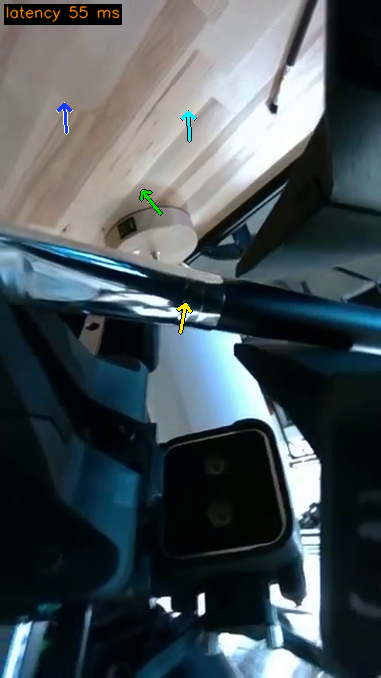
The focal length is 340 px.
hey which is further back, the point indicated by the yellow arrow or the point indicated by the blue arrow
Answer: The point indicated by the blue arrow
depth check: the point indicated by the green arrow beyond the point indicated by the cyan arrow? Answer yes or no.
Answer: Yes
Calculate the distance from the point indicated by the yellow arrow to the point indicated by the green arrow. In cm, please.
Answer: 40.7 centimetres
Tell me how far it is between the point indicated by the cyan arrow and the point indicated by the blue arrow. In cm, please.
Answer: 12.1 centimetres
